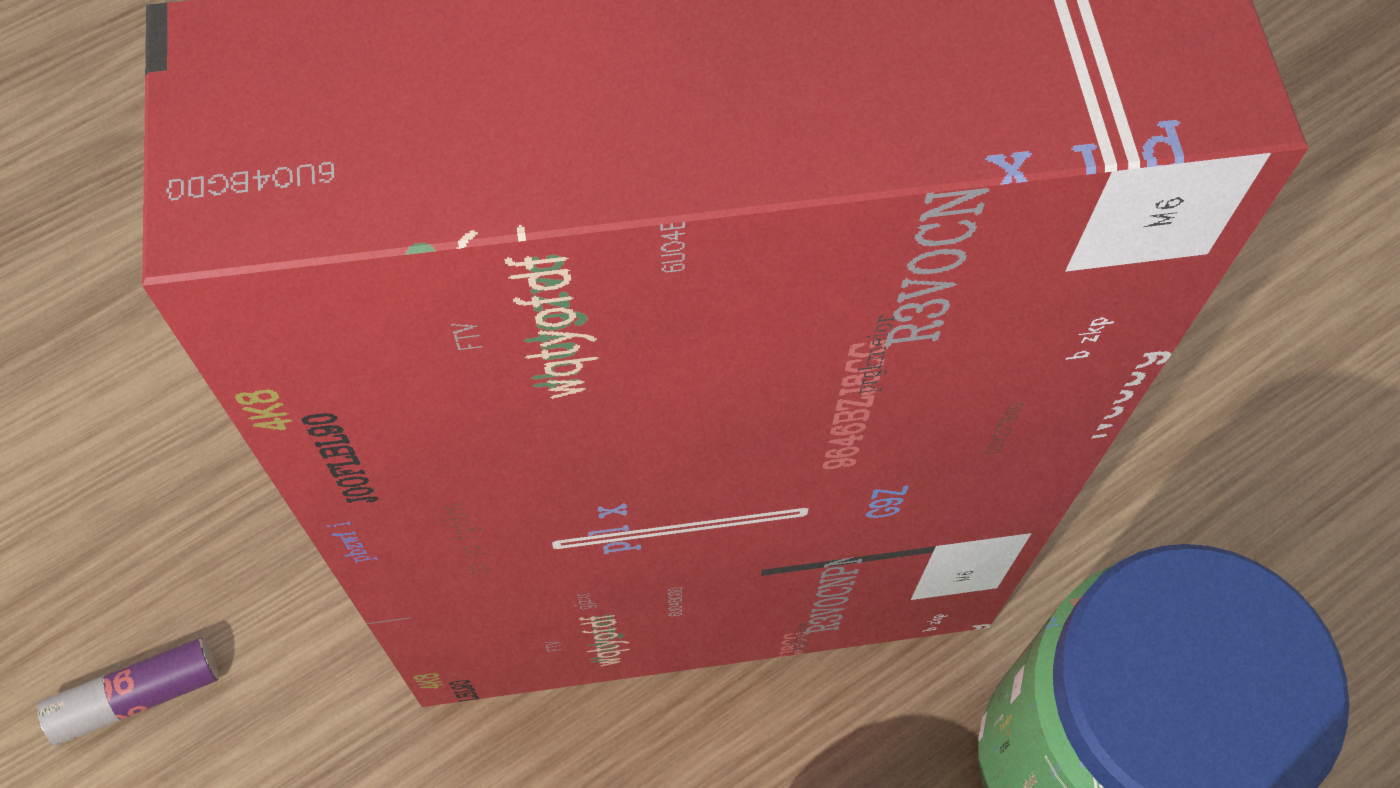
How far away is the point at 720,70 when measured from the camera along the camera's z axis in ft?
0.770

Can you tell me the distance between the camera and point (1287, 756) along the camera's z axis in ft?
1.146

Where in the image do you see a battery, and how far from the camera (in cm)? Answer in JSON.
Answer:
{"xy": [127, 691], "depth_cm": 44.3}

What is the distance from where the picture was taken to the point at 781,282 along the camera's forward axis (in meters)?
0.245

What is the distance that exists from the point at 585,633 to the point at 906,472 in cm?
11.9

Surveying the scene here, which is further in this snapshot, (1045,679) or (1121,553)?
(1121,553)

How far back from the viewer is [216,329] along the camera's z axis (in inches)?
9.15

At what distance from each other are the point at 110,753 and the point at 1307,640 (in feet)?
1.117

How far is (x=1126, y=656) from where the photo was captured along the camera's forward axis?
359 millimetres

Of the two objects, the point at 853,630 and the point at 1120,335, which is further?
the point at 853,630

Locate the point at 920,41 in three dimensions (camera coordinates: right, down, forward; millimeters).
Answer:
(35, -56, 238)

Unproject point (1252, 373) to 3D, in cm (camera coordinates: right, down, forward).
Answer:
(18.9, -0.7, 50.9)

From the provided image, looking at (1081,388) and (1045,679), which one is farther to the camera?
(1045,679)

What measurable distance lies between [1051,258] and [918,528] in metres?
0.131

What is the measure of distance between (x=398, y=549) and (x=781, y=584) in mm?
111

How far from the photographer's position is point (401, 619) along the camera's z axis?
0.376 metres

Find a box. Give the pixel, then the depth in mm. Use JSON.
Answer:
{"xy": [690, 298], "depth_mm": 246}

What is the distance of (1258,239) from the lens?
20.92 inches

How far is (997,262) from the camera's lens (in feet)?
0.820
